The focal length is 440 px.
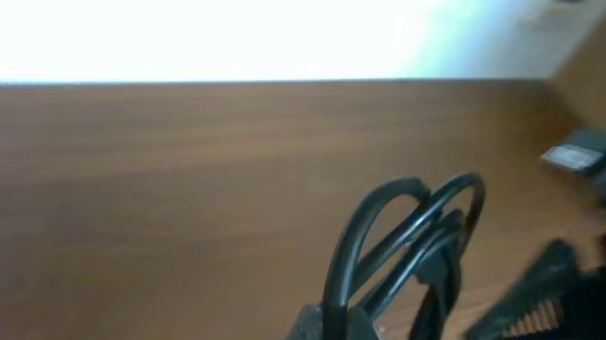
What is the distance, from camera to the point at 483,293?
527mm

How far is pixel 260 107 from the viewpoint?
0.634 m

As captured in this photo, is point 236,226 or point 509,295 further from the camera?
point 236,226

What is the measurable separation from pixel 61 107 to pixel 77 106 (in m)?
0.017

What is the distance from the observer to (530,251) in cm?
59.8

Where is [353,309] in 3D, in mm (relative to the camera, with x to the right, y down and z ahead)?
(10, 28, 88)

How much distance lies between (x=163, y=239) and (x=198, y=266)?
0.152 ft

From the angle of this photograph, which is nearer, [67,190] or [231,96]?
[67,190]

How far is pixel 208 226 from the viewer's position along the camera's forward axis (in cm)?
48.5

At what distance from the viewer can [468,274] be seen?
0.540 metres

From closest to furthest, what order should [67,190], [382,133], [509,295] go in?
[509,295] → [67,190] → [382,133]

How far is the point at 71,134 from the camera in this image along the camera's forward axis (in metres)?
0.515

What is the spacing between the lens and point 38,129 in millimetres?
507

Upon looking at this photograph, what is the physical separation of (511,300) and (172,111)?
474 mm

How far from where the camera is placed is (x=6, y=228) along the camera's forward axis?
1.400 ft

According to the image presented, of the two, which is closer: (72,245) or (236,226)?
(72,245)

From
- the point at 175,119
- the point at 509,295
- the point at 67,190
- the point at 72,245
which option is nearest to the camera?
the point at 509,295

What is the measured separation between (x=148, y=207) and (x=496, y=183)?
512 millimetres

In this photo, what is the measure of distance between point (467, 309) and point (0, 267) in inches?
18.65

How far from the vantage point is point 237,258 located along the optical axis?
47.0cm

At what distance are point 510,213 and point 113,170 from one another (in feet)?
1.781

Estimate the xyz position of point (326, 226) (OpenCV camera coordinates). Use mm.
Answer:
(28, 68, 528)

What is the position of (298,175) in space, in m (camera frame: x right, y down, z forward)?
(-0.004, 0.007, 0.571)
